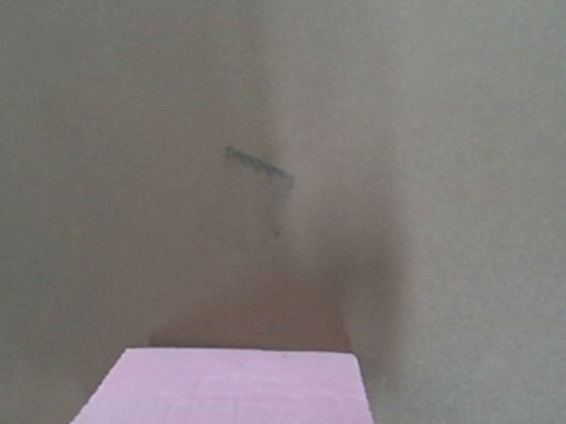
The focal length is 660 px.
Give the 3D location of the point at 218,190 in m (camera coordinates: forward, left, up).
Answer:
(0.178, 0.017, 0.006)

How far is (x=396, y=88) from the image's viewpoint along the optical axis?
173mm

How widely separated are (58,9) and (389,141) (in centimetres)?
9.5

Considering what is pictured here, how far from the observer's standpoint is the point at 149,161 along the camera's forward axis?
7.05 inches

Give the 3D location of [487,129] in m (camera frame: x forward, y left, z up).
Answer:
(0.171, -0.052, 0.021)

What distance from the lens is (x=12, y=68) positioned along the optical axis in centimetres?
18.0

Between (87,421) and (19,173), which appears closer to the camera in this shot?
(87,421)

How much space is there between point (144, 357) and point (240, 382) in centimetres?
3.0

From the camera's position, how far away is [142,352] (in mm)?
176

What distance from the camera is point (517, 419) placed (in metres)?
0.18

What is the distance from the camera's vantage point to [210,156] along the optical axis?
0.583 ft

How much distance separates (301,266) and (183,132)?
48mm

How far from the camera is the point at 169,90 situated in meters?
0.18

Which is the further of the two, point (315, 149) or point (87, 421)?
point (315, 149)

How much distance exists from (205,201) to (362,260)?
45mm

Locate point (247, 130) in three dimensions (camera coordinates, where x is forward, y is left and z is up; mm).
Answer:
(176, 10, 21)

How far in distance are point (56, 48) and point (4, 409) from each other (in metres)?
0.11

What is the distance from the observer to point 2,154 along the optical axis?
18.2 centimetres

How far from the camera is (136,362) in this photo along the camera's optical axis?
168 millimetres

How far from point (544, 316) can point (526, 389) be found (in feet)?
0.07
